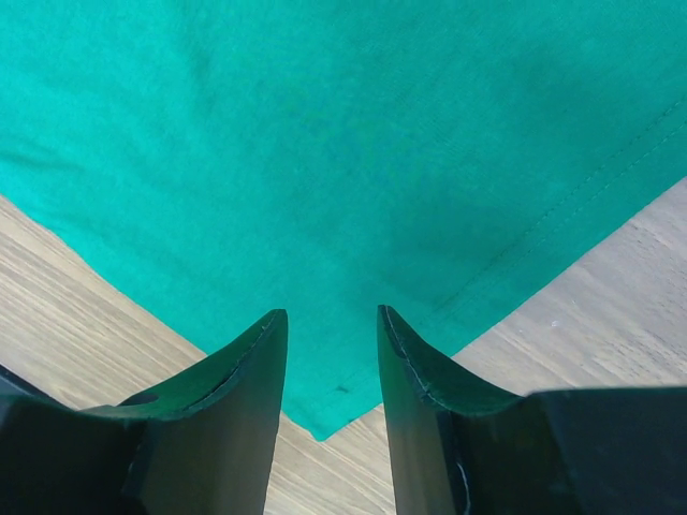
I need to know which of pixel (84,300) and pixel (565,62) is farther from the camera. Pixel (84,300).
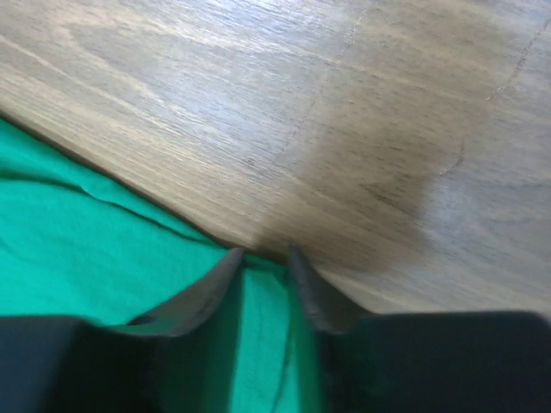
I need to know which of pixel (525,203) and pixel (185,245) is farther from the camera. Pixel (185,245).
